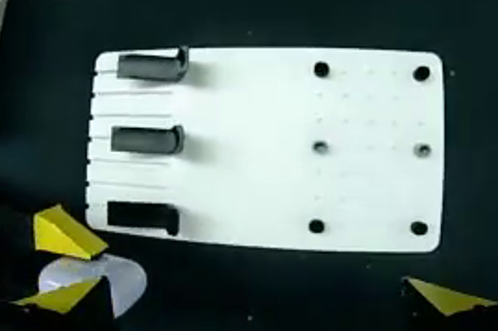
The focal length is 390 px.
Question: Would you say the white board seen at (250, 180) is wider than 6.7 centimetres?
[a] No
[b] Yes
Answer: [b] Yes

